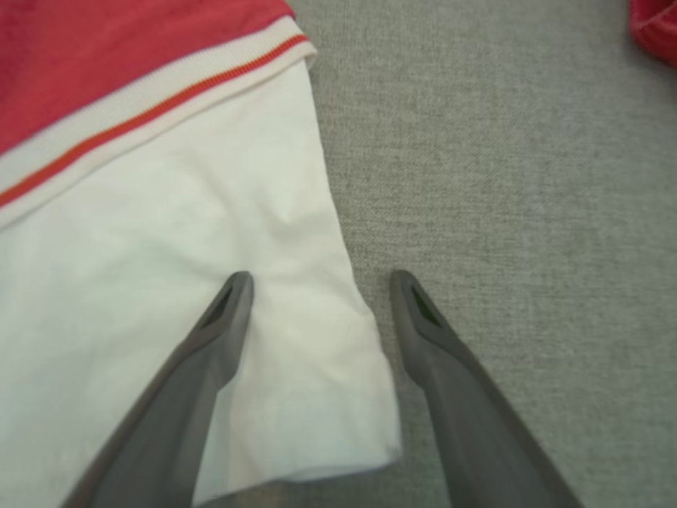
Would point column 316, row 227 be more than 5 centimeters from the camera in this shot?
1: Yes
2: No
1
What distance is point column 76, row 71 from the camera at?
1: 8.8 centimeters
2: 2.4 centimeters
3: 4.6 centimeters
1
So how far away from us is point column 671, row 456 in this picture?
1: 9.4 centimeters
2: 17.2 centimeters
1
Compute the depth of point column 370, row 489 in camera coordinates.
1: 8.4 centimeters
2: 4.3 centimeters
1
Estimate how far point column 151, row 238 lies from point column 370, row 489 in the physical scene.
1: 8.4 centimeters
2: 15.8 centimeters
1
At what distance from the camera does point column 577, row 324 appear?
1: 21.9 centimeters
2: 10.0 centimeters
2
how far away is point column 671, row 456 from point column 316, row 227
1: 19.1 centimeters
2: 32.5 centimeters
3: 11.2 centimeters
4: 6.6 centimeters
3
How far does point column 76, row 71 sit from point column 577, row 324?
1: 25.6 centimeters
2: 41.8 centimeters
3: 15.6 centimeters
3
